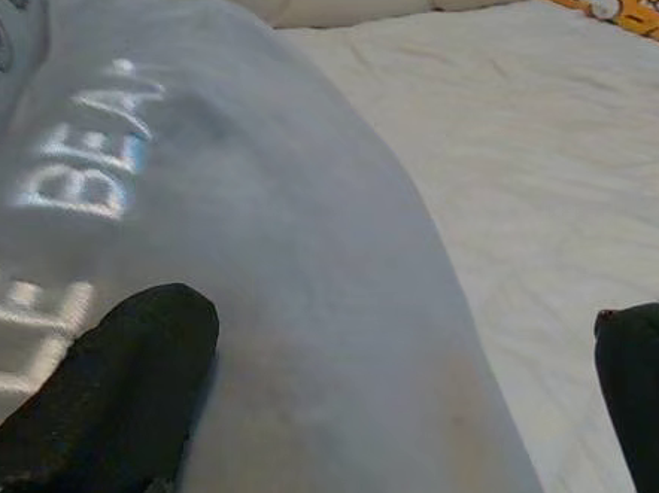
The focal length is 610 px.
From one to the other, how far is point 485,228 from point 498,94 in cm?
33.6

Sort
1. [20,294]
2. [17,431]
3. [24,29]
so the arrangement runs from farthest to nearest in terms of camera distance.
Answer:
[24,29]
[20,294]
[17,431]

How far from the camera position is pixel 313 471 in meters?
0.106

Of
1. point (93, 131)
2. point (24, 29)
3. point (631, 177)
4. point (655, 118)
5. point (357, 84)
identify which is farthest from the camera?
point (357, 84)

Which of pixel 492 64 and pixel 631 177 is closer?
pixel 631 177

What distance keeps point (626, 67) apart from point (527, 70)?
0.137 m

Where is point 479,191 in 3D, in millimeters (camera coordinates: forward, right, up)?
(553, 138, 50)

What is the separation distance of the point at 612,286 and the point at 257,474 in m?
0.394

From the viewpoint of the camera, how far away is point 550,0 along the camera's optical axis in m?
1.115

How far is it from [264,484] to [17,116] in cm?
17.9

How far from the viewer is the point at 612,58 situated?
853 mm

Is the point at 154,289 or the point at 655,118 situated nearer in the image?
the point at 154,289

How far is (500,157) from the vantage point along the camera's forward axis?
0.610m

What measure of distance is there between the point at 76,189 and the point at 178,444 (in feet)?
0.387

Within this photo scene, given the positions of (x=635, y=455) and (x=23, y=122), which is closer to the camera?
(x=635, y=455)

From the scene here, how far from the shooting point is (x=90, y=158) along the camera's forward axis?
193 mm

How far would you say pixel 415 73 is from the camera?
0.835m

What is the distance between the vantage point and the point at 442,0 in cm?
108.6

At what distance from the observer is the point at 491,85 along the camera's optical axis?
0.794 m

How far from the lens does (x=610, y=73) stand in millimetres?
809

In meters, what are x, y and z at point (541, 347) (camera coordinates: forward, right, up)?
(0.375, 0.134, -0.064)

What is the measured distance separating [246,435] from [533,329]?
0.325m

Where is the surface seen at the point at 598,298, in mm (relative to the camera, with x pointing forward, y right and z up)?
(417, 189, -37)
